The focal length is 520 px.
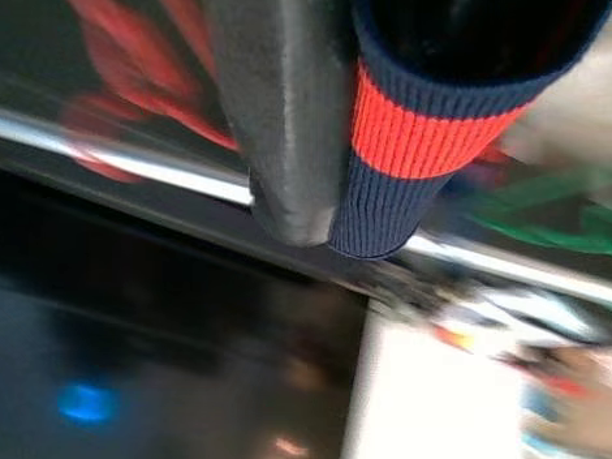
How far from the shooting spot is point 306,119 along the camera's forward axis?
0.279 ft

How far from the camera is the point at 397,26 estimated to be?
0.258 feet

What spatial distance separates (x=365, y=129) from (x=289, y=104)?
0.041ft

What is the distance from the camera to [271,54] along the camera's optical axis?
79 millimetres

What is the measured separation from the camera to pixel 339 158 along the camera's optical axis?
8.1cm

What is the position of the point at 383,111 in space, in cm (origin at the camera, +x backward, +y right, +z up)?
(-8.3, 1.2, 1.8)

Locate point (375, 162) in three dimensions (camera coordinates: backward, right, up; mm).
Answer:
(-81, 11, 10)

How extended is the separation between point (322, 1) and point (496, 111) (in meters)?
0.030

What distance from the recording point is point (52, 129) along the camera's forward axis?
51.9 cm

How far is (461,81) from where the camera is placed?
0.246 feet

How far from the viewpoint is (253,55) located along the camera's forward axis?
81mm

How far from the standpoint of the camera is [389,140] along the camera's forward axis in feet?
0.275

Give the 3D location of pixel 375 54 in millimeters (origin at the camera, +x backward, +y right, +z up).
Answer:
(-74, 10, 24)

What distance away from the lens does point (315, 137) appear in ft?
0.273
